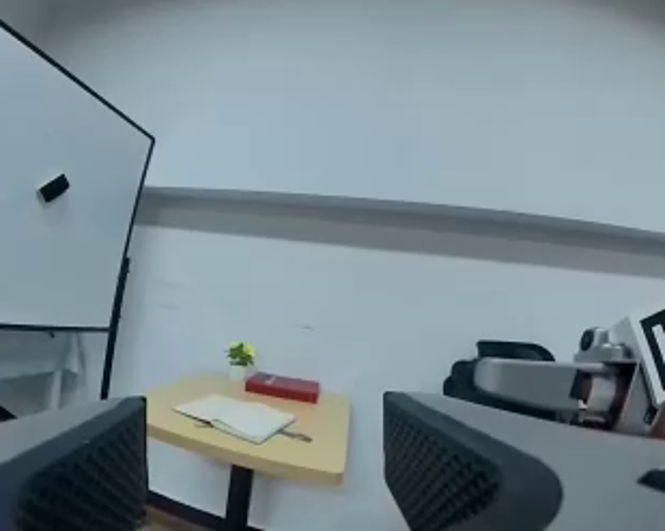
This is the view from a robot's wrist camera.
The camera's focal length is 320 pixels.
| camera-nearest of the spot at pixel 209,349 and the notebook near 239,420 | the notebook near 239,420 |
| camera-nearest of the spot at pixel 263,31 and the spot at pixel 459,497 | the spot at pixel 459,497 |
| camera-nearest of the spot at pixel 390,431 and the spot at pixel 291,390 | the spot at pixel 390,431 |
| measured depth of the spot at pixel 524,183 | 115.0 cm |
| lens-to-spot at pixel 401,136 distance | 121.4 cm |
